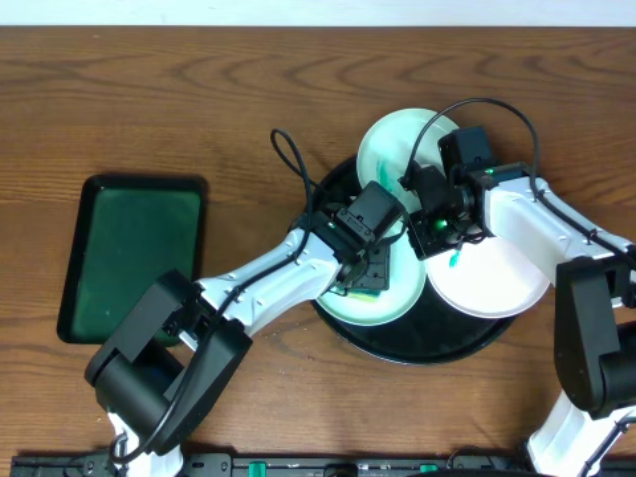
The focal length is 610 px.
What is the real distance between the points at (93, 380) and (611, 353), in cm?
41.5
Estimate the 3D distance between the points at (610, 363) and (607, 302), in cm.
4.9
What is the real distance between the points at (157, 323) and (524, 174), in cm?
43.2
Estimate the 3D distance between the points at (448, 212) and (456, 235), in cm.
3.2
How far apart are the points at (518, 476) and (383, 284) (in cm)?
27.6
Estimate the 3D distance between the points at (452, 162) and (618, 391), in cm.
36.9
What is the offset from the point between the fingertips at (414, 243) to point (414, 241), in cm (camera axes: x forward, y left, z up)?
-0.9, 0.2, 0.2
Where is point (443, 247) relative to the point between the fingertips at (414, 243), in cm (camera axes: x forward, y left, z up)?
-10.1, -2.1, -0.5
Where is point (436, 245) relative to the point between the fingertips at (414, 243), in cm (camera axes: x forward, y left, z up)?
-10.4, -1.2, -0.3
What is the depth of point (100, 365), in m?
0.479
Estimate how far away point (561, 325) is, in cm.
51.0
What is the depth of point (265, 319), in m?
0.532
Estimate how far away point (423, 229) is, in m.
0.836
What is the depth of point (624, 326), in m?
0.505
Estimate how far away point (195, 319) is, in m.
0.493
